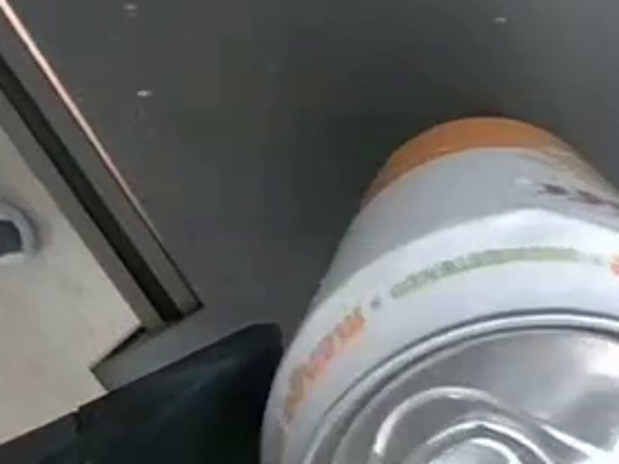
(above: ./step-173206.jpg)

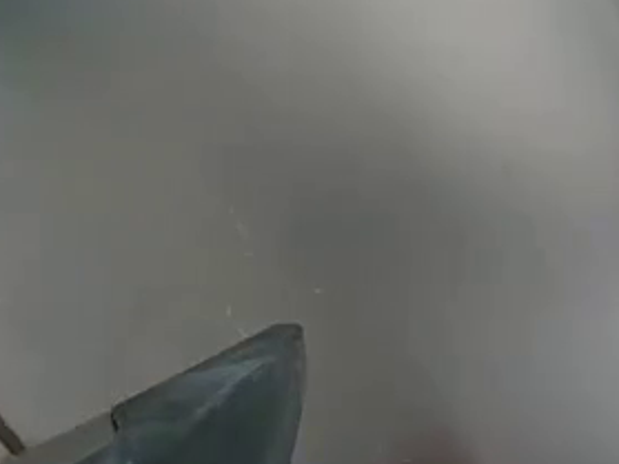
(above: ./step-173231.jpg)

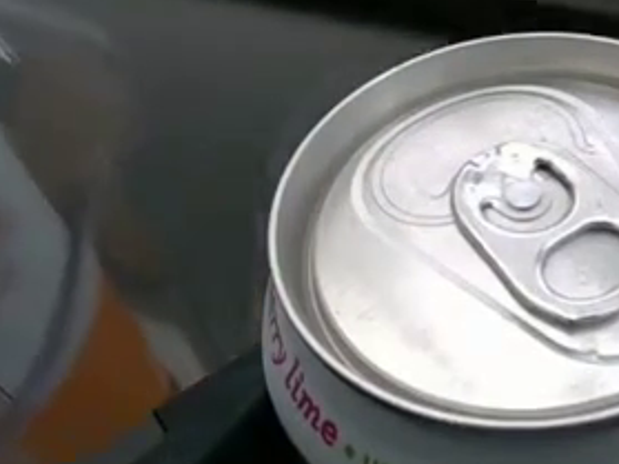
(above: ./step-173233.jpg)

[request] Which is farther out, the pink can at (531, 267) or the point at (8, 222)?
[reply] the point at (8, 222)
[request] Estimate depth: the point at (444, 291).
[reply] 7 centimeters
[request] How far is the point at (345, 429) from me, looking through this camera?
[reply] 7 centimeters
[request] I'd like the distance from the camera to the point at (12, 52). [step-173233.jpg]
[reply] 35 centimeters
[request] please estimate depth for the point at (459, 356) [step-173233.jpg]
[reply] 7 centimeters
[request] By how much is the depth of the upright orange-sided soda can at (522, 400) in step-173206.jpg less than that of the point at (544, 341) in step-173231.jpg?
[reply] 21 centimeters
